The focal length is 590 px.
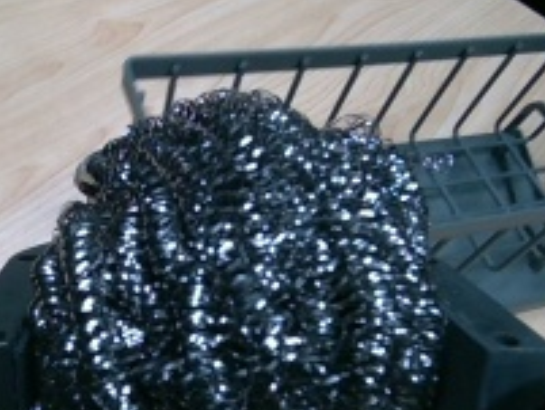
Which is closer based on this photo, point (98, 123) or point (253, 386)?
point (253, 386)

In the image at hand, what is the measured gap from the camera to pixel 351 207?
8.1cm

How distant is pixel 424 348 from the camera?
79 millimetres

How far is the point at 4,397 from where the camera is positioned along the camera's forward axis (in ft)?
0.222

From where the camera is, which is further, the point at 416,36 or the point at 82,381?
the point at 416,36

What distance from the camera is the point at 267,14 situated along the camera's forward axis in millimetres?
431

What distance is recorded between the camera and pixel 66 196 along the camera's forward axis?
290 mm

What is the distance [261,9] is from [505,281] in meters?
0.244

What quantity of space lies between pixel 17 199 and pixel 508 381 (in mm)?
256

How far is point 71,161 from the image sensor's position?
304 mm

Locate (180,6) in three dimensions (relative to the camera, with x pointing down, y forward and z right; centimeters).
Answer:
(-13.6, 41.0, -6.4)

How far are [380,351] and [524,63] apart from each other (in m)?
0.457

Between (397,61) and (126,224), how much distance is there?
0.698 feet

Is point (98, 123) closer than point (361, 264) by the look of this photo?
No

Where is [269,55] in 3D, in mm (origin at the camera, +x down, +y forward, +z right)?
(-57, 234, -2)

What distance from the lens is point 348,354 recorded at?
0.240 ft

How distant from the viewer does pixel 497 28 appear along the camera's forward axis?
0.501 metres
